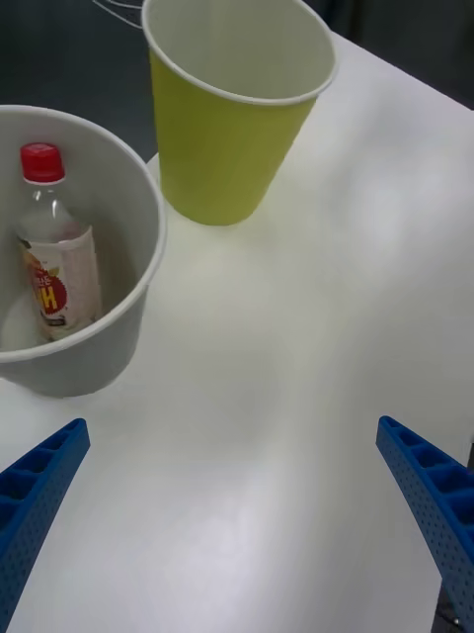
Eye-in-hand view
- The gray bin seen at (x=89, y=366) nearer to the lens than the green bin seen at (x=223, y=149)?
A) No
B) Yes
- B
